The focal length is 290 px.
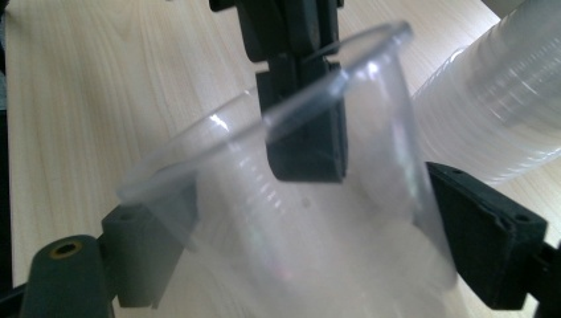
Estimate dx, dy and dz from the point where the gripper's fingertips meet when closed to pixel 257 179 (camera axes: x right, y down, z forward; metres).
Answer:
(-0.023, 0.004, 0.069)

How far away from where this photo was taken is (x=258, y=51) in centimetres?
8.1

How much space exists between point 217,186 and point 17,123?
0.122 m

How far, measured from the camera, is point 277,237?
0.168 m

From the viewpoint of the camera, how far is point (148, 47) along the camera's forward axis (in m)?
0.223

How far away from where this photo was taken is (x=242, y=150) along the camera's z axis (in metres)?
0.189

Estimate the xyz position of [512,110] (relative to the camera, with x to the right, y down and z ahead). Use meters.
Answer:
(0.100, -0.021, 0.122)

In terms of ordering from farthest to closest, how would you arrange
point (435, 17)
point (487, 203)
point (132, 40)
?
point (435, 17)
point (132, 40)
point (487, 203)

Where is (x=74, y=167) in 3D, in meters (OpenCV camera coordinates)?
(-0.117, 0.004, 0.162)

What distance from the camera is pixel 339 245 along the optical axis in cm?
17.8

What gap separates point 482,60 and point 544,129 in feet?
0.130

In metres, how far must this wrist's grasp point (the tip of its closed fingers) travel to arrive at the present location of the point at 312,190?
0.083

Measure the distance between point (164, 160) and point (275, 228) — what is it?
3.13 inches

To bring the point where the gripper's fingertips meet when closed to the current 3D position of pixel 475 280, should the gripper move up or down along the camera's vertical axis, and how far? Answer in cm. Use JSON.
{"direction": "down", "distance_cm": 2.2}

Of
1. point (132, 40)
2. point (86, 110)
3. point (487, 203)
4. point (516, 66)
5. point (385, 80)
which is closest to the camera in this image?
point (487, 203)

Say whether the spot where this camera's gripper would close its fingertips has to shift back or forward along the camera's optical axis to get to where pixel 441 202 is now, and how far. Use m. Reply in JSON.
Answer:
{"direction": "back", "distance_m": 0.031}

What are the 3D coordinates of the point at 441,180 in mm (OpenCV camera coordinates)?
(46, 6, 81)

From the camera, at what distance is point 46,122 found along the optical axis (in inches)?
6.75

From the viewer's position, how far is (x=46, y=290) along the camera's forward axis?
0.052 meters

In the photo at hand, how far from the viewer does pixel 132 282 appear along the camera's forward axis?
7.0 cm

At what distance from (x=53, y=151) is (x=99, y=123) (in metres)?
0.029

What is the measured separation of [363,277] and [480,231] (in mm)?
115

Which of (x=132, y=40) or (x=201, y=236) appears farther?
(x=132, y=40)

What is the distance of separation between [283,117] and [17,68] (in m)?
0.200

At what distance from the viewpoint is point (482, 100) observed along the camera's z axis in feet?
0.425

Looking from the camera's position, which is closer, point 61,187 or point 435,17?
point 61,187

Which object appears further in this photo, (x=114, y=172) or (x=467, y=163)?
(x=114, y=172)
